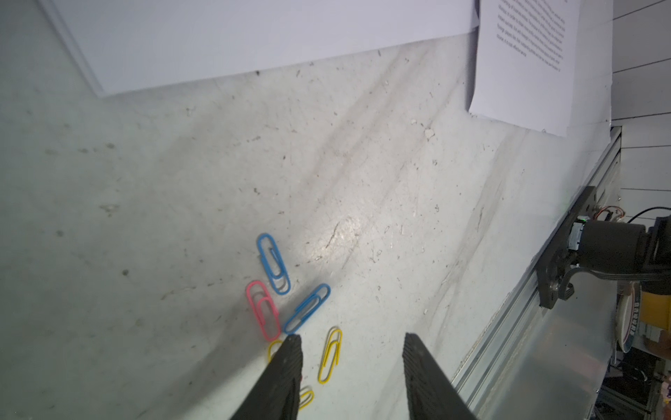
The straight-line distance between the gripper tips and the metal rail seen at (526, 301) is 28.3 centimetres.
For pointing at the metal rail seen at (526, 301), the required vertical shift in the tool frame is down.
